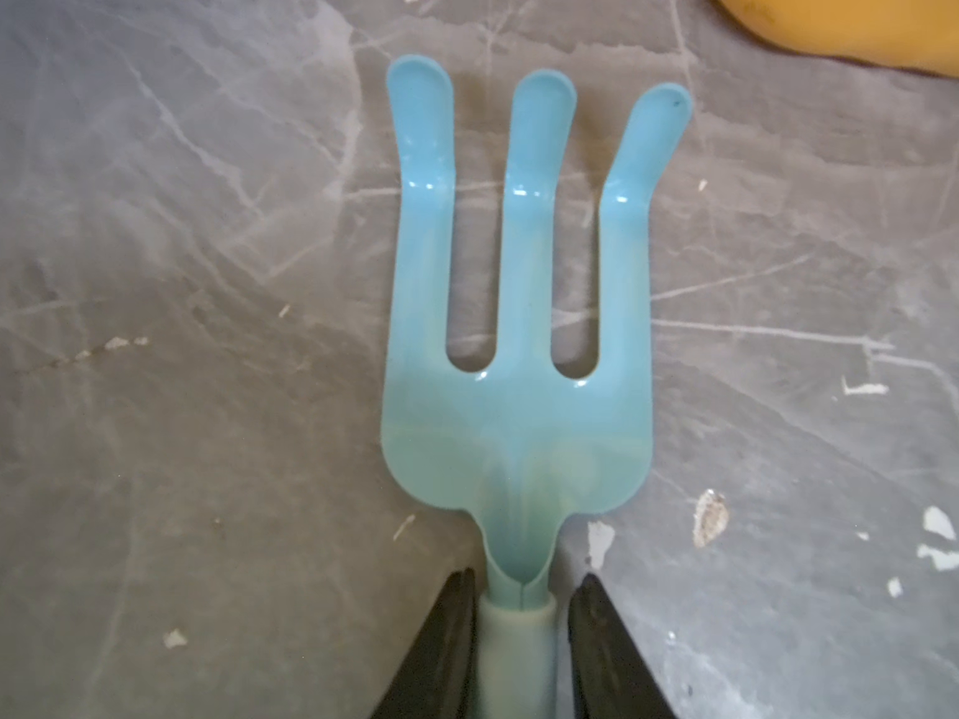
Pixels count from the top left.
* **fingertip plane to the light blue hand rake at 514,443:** 2.0 centimeters.
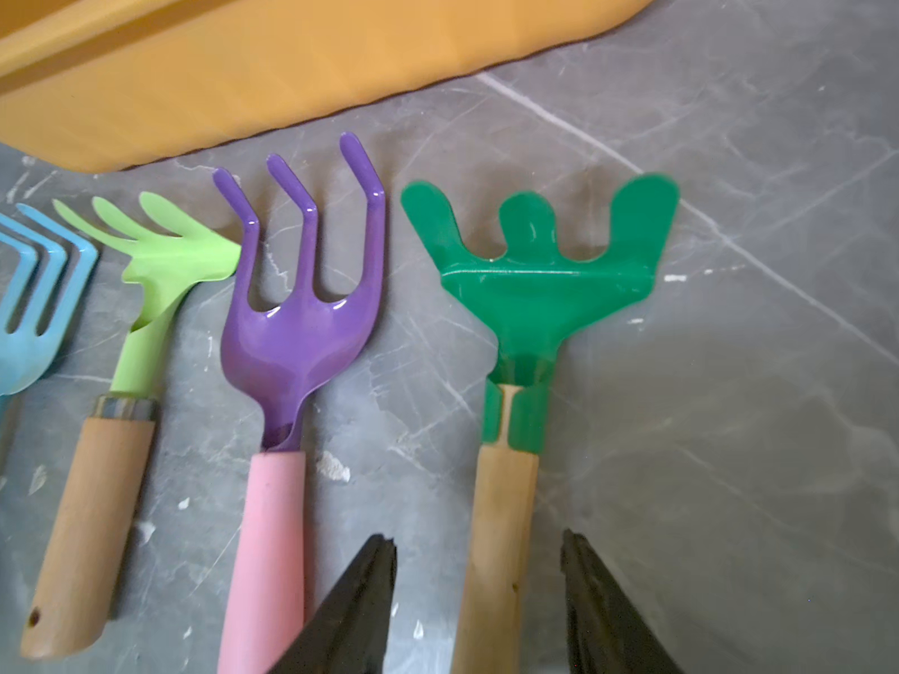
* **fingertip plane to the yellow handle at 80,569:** 2.9 centimeters.
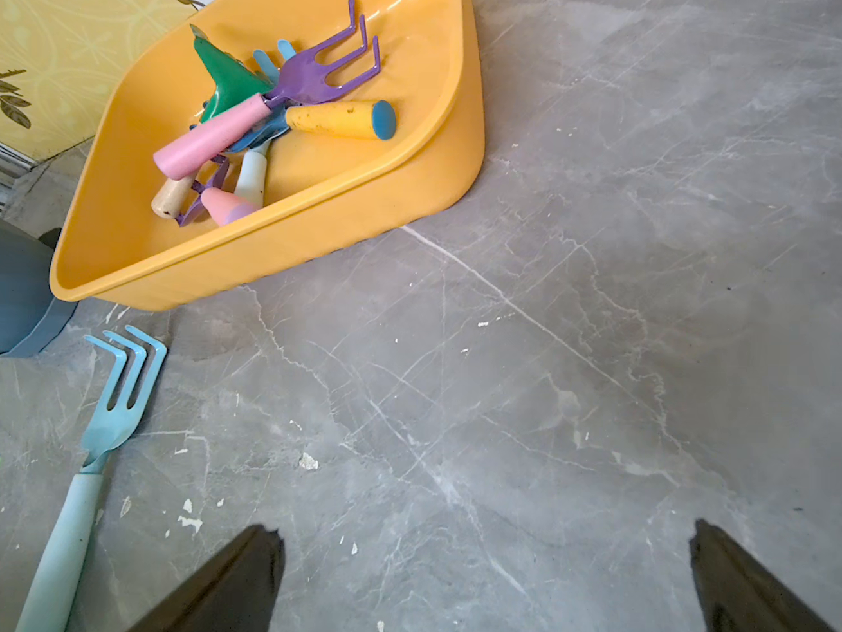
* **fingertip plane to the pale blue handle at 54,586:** 12.3 centimeters.
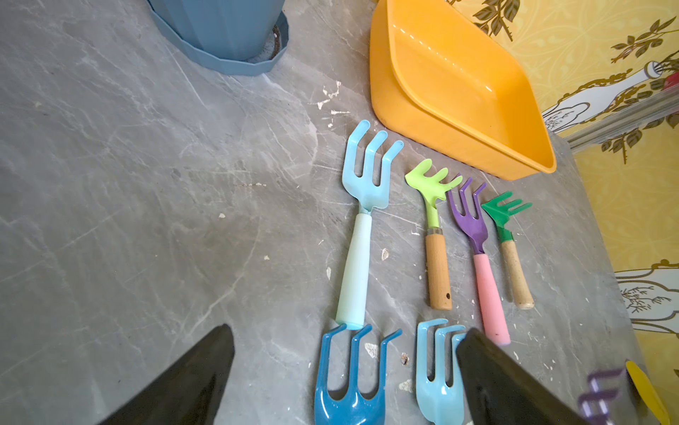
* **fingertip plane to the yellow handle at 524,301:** 16.8 centimeters.
